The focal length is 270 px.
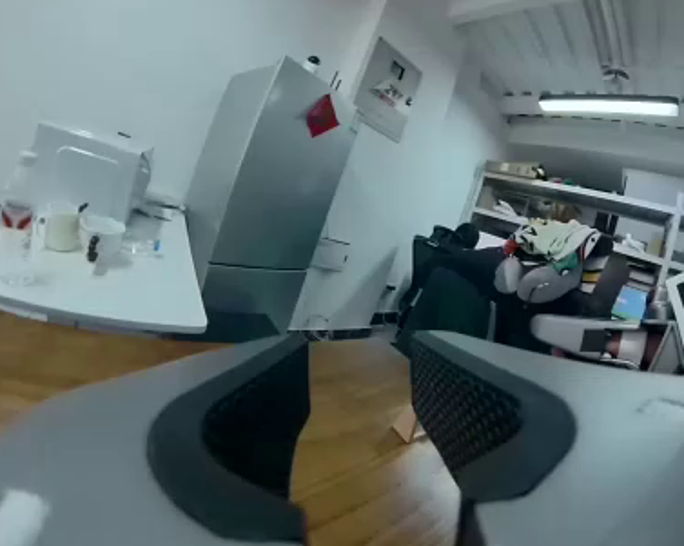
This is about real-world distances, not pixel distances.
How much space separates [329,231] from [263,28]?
4.213ft

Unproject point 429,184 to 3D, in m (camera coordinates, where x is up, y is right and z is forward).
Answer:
(0.711, 0.719, 2.090)

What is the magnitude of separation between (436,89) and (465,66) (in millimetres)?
797

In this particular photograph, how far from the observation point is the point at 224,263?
1.038 meters

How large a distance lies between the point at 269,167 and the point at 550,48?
2.637 metres

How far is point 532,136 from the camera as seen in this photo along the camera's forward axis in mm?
2706

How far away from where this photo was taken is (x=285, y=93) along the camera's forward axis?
862mm

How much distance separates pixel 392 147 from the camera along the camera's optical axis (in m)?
1.729

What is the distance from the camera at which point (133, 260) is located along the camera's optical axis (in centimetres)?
60.5

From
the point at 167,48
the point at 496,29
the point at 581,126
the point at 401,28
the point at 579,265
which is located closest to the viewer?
the point at 579,265

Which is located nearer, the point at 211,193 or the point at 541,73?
the point at 211,193

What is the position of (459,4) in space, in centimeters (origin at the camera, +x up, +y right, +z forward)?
(202.4, 93.1, 135.7)

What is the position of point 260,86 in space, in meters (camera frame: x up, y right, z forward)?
(0.702, -0.327, 0.868)

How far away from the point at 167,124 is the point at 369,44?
4.185 ft

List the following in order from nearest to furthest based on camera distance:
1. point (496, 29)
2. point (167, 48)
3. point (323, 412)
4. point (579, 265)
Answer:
point (323, 412) < point (579, 265) < point (167, 48) < point (496, 29)

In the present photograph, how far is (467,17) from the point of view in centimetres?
137.7

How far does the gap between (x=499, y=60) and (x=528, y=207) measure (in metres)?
1.733

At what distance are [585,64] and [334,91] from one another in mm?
2503

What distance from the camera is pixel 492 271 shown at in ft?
3.888

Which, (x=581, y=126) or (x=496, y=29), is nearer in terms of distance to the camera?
(x=496, y=29)

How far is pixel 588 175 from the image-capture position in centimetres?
266.5

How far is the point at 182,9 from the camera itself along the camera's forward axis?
2.781 ft

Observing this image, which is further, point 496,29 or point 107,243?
point 496,29
